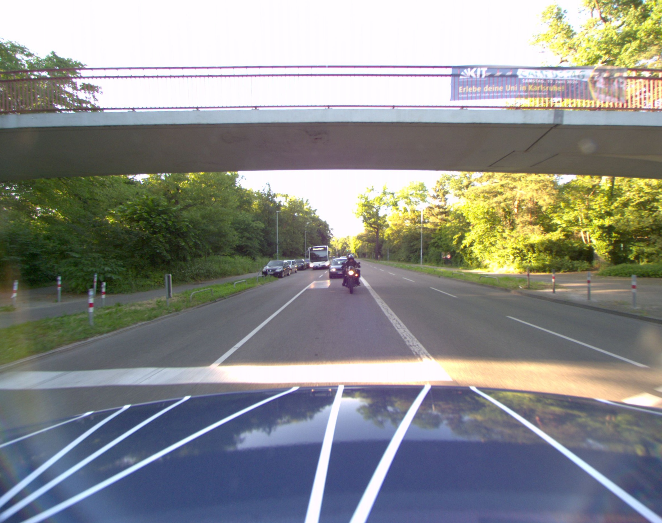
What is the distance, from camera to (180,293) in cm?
1248

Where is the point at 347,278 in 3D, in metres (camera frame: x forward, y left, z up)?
(10.59, -0.64, -0.69)

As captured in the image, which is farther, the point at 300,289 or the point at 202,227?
the point at 202,227

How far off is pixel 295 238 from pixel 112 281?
43.2m

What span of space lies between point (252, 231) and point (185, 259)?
54.9 ft

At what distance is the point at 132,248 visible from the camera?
13132mm

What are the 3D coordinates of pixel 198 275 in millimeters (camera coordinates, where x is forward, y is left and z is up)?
(17851, 9126, -961)

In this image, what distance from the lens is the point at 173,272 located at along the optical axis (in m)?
14.5

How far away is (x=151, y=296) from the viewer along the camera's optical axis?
1185 centimetres

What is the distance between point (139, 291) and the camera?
1258 cm

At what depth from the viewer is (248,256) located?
3232 centimetres

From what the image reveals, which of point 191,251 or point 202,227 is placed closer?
point 191,251

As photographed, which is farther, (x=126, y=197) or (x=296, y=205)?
(x=296, y=205)

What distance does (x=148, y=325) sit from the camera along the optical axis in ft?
23.0

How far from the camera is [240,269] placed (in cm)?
2422

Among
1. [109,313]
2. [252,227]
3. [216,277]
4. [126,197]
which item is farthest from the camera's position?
[252,227]

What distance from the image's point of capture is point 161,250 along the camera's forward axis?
13469 millimetres

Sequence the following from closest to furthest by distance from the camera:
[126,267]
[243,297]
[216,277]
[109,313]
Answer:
[109,313], [243,297], [126,267], [216,277]

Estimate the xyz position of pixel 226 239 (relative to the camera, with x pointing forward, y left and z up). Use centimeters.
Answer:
(1764, 713, 148)

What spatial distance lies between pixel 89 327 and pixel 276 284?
35.1 ft

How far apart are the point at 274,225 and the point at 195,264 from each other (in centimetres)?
3020

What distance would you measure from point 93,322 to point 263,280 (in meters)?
11.2

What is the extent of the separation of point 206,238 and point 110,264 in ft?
18.3
